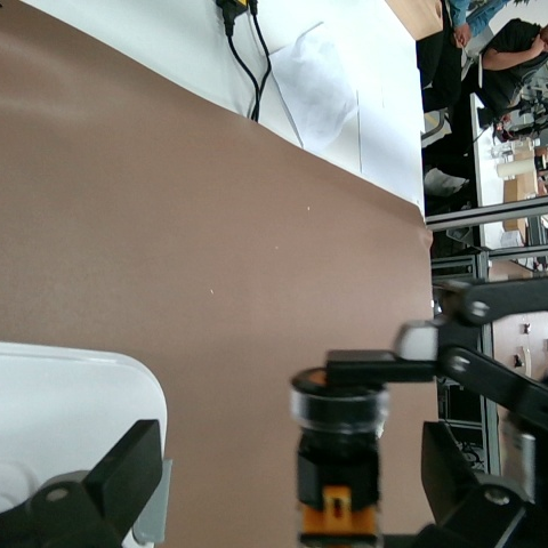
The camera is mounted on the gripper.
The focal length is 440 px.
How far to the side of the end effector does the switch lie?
19 mm to the right
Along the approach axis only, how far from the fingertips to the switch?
Around 48 mm
